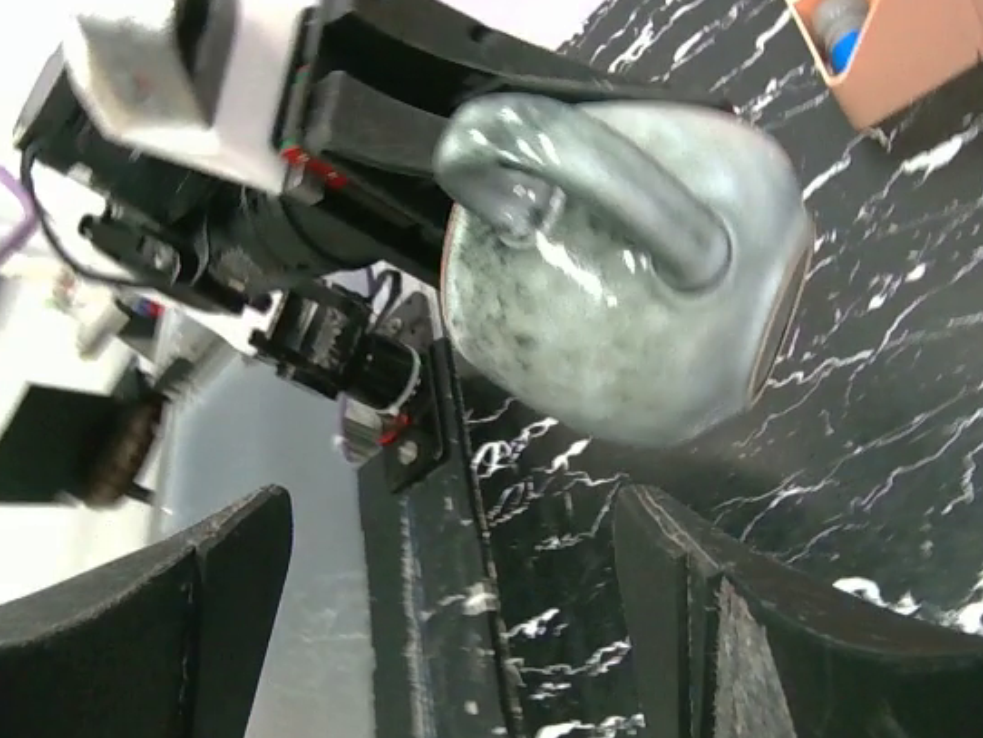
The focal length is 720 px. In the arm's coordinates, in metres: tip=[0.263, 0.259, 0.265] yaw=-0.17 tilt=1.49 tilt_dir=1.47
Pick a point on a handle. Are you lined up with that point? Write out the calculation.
Handle: pixel (514, 151)
Going straight down, the gripper lands at: (853, 689)
Gap right in the picture ≈ 0.039 m (measured parallel to the ground, though from here the point appears left of the landing spot)
Gap up in the picture ≈ 0.054 m
Picture right, in the arm's axes = (cos(yaw), sin(yaw)) = (cos(-0.17), sin(-0.17)) = (0.986, -0.169)
Picture up, in the arm's axes = (-sin(yaw), cos(yaw)) = (0.169, 0.986)
Move = gap right * picture right + gap up * picture up = 0.039 * (0.986, -0.169) + 0.054 * (0.169, 0.986) = (0.048, 0.047) m
Goal = tip + move = (0.263, 0.259) + (0.048, 0.047) = (0.311, 0.306) m
Length of the move = sqrt(0.048^2 + 0.047^2) = 0.067 m
Lined up (within 0.02 m)? 0.067 >= 0.02, so no
